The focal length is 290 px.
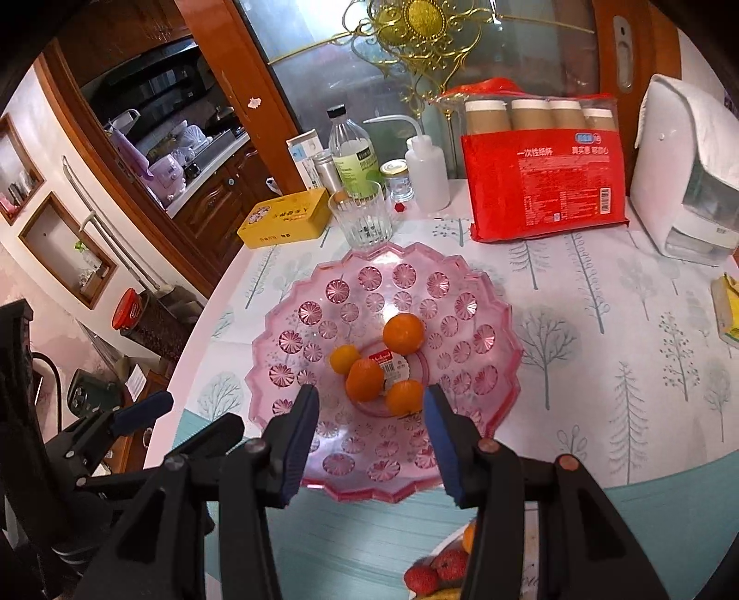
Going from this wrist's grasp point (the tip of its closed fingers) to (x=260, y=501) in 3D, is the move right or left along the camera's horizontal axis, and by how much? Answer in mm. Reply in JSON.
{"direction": "left", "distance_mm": 31}

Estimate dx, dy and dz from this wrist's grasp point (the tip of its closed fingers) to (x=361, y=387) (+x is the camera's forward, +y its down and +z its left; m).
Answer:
(0.150, 0.033, 0.010)

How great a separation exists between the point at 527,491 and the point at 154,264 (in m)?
1.569

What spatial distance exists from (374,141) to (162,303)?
1344mm

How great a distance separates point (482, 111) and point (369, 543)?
19.81 inches

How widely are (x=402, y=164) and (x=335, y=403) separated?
402 millimetres

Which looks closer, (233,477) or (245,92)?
(233,477)

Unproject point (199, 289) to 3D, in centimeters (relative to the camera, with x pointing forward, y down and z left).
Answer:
(117.5, -13.9, 81.9)

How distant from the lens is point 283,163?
561mm

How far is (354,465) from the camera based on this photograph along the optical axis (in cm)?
23.2

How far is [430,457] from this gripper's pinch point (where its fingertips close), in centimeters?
12.6

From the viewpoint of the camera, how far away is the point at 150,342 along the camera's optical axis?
41.27 inches

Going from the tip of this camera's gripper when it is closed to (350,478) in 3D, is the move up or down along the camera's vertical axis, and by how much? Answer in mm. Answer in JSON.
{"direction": "down", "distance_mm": 101}

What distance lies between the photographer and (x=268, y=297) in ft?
1.463

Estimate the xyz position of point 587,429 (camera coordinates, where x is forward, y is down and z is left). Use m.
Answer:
(0.214, 0.117, -0.227)

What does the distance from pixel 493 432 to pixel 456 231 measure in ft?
1.032

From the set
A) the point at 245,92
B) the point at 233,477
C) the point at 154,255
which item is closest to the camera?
the point at 233,477

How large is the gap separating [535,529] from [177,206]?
1488mm

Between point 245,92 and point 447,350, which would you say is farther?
point 245,92

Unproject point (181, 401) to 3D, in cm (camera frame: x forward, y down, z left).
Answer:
(38.4, 14.0, 31.8)

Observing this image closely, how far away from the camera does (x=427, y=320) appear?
0.323 metres

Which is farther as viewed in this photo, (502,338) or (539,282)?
(539,282)

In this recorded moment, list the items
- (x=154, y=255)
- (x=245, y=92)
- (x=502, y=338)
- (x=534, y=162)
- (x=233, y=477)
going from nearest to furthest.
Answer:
(x=233, y=477) → (x=502, y=338) → (x=534, y=162) → (x=245, y=92) → (x=154, y=255)

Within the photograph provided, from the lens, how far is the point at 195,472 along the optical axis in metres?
0.064

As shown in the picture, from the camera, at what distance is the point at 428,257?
0.313 meters

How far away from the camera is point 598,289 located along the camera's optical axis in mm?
287

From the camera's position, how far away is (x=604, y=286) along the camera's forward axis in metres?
0.286
